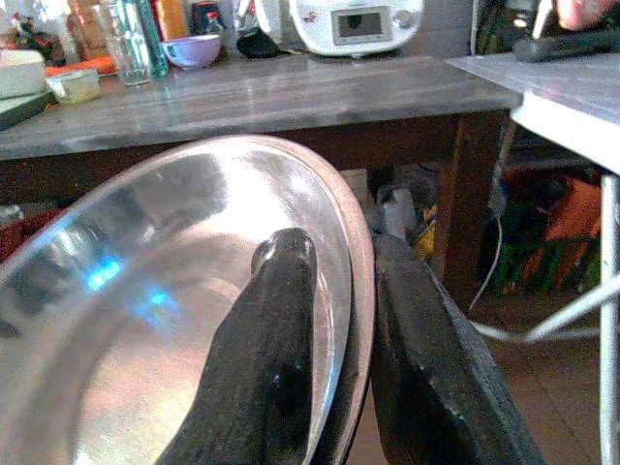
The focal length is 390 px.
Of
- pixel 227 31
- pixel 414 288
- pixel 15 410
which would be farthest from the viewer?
pixel 227 31

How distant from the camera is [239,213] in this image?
0.17 meters

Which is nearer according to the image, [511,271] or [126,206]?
[126,206]

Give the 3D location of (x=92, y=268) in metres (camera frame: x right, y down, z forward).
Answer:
(-0.098, 0.019, 0.176)

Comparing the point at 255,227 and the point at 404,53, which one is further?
the point at 404,53

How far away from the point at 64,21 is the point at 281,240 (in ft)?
3.87

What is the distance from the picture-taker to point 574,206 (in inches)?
36.71

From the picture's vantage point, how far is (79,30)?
0.97 meters

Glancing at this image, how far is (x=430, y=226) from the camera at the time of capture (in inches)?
39.18

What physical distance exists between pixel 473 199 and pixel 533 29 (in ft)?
1.50

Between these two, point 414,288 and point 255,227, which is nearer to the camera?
point 414,288

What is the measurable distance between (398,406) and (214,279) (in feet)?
0.37

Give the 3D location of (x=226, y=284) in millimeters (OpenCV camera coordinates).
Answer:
(-34, 23, 160)

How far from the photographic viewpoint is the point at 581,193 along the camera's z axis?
2.999 ft

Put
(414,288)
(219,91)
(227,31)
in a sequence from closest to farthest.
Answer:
(414,288) < (219,91) < (227,31)

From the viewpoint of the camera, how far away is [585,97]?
0.44 metres

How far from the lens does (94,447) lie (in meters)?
0.13

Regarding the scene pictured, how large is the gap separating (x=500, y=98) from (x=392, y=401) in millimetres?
521

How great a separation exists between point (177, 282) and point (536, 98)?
1.586ft

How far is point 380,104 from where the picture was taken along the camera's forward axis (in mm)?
506

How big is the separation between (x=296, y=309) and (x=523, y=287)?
3.987 ft

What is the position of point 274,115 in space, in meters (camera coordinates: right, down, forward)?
(-0.044, -0.141, 0.497)

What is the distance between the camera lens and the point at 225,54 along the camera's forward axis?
1006mm
